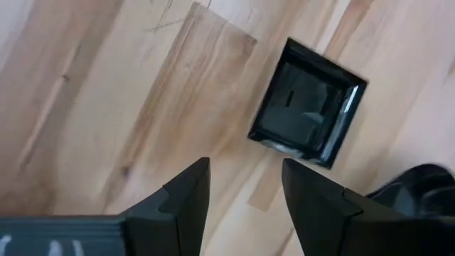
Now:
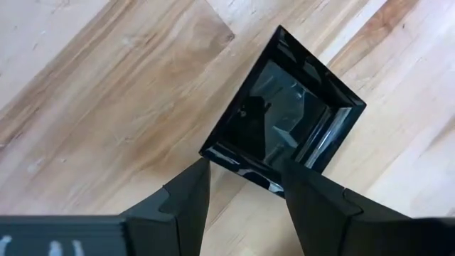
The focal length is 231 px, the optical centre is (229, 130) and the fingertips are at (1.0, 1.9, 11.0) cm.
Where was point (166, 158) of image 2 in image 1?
[234, 141]
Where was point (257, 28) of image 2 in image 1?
[270, 29]
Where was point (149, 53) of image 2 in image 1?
[204, 71]
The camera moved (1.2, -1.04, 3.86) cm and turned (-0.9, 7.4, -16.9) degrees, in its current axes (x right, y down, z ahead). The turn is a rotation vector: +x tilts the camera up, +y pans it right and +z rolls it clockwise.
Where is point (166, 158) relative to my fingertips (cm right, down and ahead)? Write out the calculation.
Match in image 1: (234, 141)
Lens distortion: small
Corrected for the turn = (234, 141) rotated by (0.9, -7.4, 16.9) degrees = (202, 134)
Disparity in x = 202 - 166 = 36 px
Pixels from centre = 202 - 229 = -27 px
Depth = (focal length · move right - pixels from centre · move ahead) / disparity = (231 · 1.2 - (-27) · 3.86) / 36 = (277.2 - (-104.22)) / 36 = 381.42 / 36 = 10.6 cm
Right of the camera = (x - centre x) · depth / focal length = (166 - 229) · 10.6 / 231 = -2.9 cm
Down from the camera = (y - centre y) · depth / focal length = (158 - 130) · 10.6 / 231 = 1.3 cm
From the fingertips = (right, down, depth) - fingertips = (-2.9, 1.3, 10.6) - (1.0, 1.9, 11.0) = (-3.9, -0.6, -0.4) cm
Is that point where the fingertips would close? maybe
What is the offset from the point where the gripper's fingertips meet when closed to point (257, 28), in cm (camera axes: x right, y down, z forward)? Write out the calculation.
Match in image 1: (270, 29)
Lens distortion: small, but the parallax is too slight for a reliable depth
Depth ≈ 10.6 cm
Right of the camera = (x - centre x) · depth / focal length = (257 - 229) · 10.6 / 231 = 1.3 cm
Down from the camera = (y - centre y) · depth / focal length = (28 - 130) · 10.6 / 231 = -4.7 cm
From the fingertips = (right, down, depth) - fingertips = (1.3, -4.7, 10.6) - (1.0, 1.9, 11.0) = (0.3, -6.6, -0.4) cm
Is that point where the fingertips would close? no
